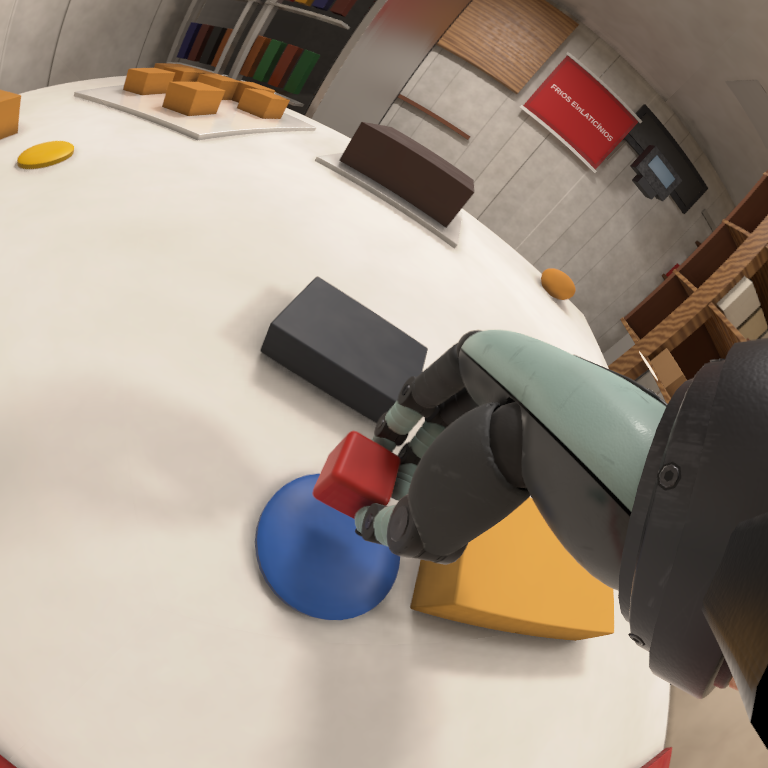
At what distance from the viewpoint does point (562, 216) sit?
10.348ft

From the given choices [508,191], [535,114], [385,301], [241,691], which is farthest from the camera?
[508,191]

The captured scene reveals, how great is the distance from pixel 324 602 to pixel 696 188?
16.062 feet

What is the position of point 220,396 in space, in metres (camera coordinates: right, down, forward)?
(-0.118, 0.009, 0.219)

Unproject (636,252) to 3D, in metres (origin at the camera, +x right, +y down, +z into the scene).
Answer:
(3.160, -1.646, 3.081)

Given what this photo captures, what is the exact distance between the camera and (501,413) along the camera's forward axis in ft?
0.25

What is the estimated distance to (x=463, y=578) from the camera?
17.9cm

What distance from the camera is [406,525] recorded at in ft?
0.31

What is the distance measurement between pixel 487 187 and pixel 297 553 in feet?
13.20

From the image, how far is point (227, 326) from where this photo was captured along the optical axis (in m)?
0.26

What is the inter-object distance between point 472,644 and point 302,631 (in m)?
0.14

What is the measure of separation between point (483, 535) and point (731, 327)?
1385mm

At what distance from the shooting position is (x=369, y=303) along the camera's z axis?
15.06 inches

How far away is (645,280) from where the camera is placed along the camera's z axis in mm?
3252

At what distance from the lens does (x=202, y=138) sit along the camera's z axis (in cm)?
44.0

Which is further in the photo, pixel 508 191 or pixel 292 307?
pixel 508 191

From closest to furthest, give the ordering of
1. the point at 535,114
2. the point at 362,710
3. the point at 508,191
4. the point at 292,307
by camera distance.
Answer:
the point at 362,710 < the point at 292,307 < the point at 535,114 < the point at 508,191

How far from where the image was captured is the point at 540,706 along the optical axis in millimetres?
176

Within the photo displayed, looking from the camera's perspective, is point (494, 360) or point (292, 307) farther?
point (292, 307)

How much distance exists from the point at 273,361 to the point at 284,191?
0.35 m

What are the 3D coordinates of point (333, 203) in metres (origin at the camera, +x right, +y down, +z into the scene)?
(-0.087, -0.312, 0.512)

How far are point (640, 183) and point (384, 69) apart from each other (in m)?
2.73
